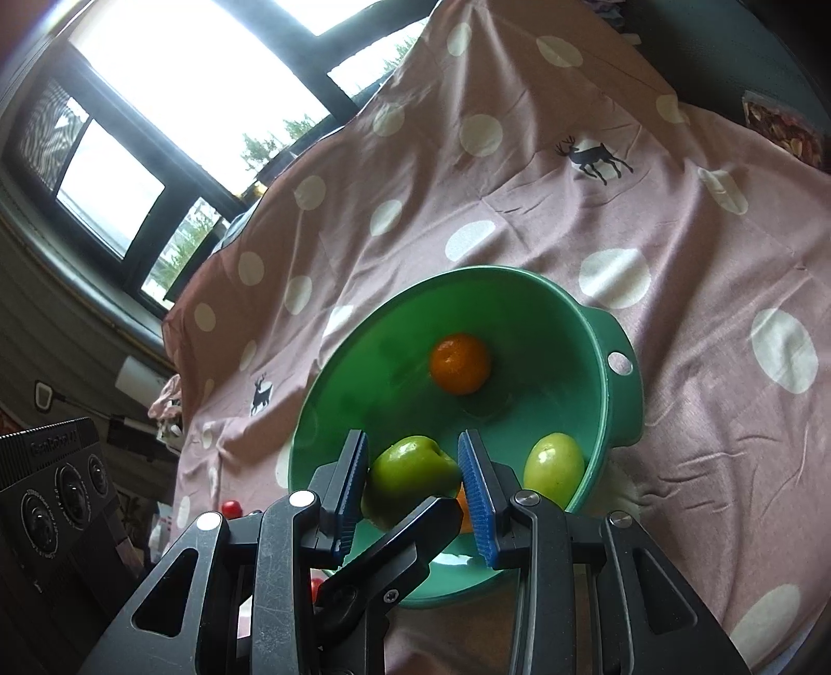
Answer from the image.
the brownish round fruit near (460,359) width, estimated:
4 centimetres
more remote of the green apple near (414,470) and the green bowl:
the green bowl
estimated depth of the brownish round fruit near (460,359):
22 centimetres
